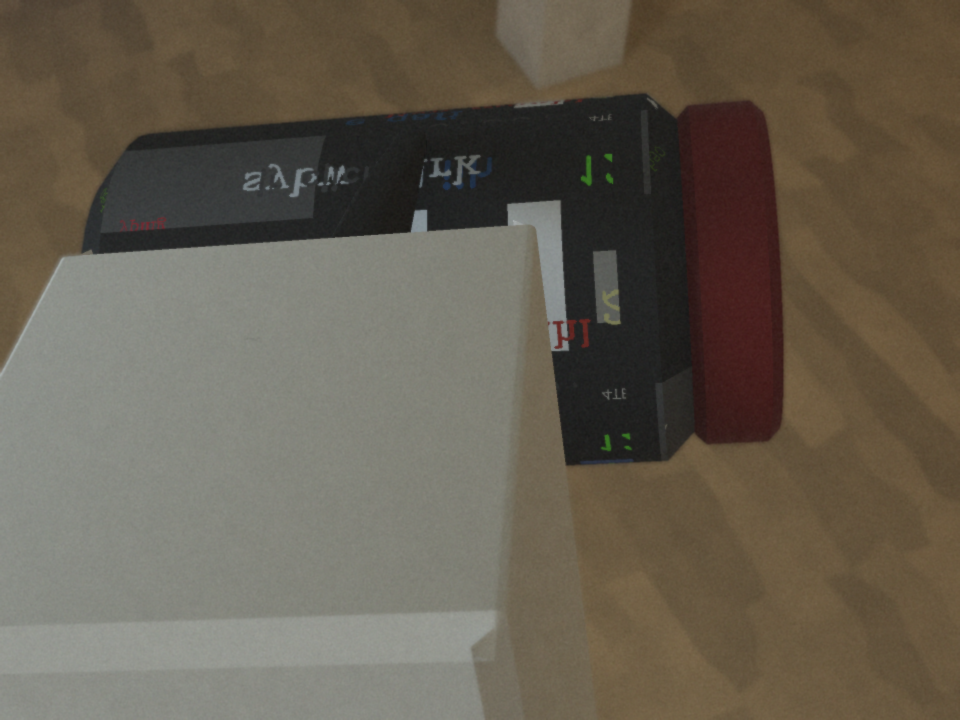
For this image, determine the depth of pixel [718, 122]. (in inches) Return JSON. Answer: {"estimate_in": 9.5}
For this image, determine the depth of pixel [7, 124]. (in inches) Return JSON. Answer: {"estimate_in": 78.9}
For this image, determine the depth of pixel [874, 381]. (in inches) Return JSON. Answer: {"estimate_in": 70.2}
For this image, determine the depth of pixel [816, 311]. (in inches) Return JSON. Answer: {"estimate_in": 72.8}
